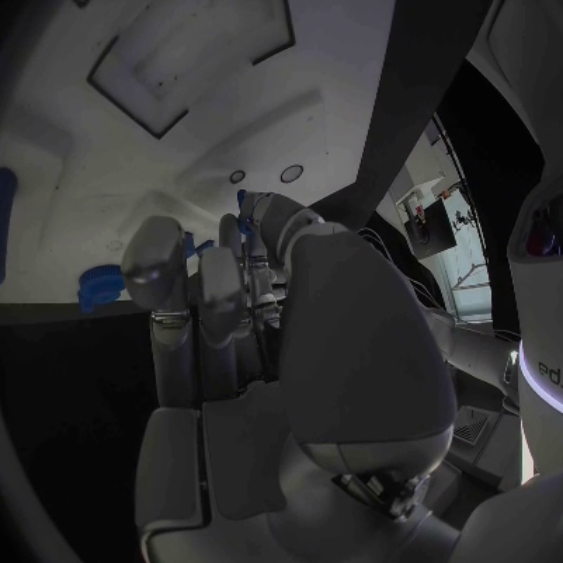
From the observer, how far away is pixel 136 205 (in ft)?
0.360

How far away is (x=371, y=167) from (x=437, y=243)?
1.602m

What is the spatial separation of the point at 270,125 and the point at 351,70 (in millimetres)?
59

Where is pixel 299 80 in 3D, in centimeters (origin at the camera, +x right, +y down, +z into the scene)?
(0.8, -8.9, 8.1)

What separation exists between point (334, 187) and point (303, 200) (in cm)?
4.6

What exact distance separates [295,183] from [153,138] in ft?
0.426

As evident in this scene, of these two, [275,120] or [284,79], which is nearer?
[284,79]

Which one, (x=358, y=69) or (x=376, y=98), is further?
(x=376, y=98)

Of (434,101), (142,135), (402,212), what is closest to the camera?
(142,135)

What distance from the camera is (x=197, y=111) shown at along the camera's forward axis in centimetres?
7.6

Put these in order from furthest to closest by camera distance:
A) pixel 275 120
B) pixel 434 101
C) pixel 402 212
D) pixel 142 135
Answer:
pixel 402 212, pixel 434 101, pixel 275 120, pixel 142 135

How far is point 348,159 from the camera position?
179 millimetres

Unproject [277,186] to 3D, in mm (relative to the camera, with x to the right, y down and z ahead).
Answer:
(-5, -71, 166)

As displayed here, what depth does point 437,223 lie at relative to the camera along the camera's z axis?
121.4 cm

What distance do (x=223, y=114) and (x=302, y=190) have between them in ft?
0.410

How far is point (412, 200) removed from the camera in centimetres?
132.7

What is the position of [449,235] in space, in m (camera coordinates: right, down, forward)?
(1.364, -0.286, 1.135)

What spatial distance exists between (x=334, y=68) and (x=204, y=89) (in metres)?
0.075

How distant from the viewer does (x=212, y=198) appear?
0.145 meters

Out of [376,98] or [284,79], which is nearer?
[284,79]

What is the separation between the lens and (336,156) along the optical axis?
0.543ft

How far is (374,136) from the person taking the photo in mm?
155

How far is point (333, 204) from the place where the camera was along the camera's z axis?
0.288 meters
